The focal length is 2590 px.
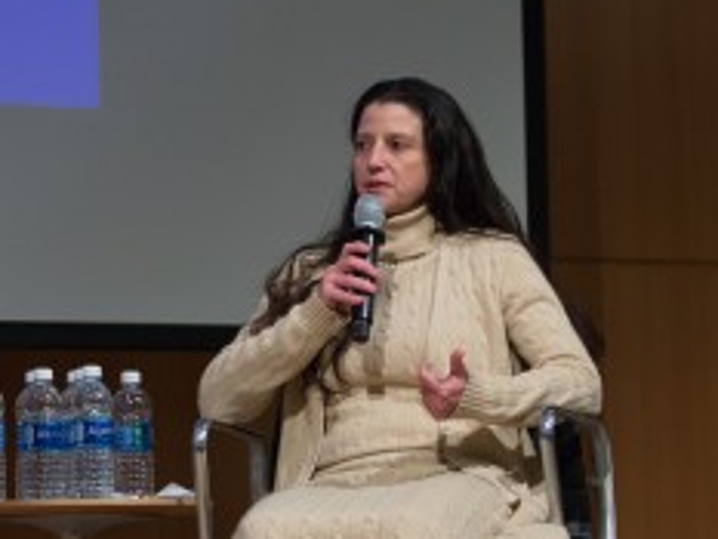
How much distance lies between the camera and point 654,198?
19.4ft

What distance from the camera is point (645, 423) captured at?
5.88 m

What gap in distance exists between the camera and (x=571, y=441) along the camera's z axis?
13.8ft

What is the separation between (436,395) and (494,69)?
5.67 feet

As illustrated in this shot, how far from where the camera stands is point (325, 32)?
211 inches

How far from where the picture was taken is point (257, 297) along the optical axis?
5192mm

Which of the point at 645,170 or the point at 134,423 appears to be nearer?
the point at 134,423

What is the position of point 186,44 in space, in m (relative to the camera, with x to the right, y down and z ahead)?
(-0.35, -0.45, 5.22)

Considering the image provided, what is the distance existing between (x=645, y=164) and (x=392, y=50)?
814 mm

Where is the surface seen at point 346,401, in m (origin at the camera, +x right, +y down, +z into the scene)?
(-0.02, 0.21, 4.05)

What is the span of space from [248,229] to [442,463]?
52.1 inches

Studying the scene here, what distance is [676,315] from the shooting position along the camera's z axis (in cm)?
594

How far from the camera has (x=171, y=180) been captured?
17.0 ft

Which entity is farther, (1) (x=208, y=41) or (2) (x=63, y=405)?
(1) (x=208, y=41)

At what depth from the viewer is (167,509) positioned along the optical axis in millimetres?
3955

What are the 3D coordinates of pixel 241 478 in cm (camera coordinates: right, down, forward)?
(-25, 46, 563)

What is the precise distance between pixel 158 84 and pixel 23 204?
0.38 metres

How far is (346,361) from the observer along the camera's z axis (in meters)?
4.05

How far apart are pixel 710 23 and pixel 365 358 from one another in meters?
2.26

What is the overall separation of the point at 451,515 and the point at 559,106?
2.25 meters

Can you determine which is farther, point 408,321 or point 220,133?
point 220,133
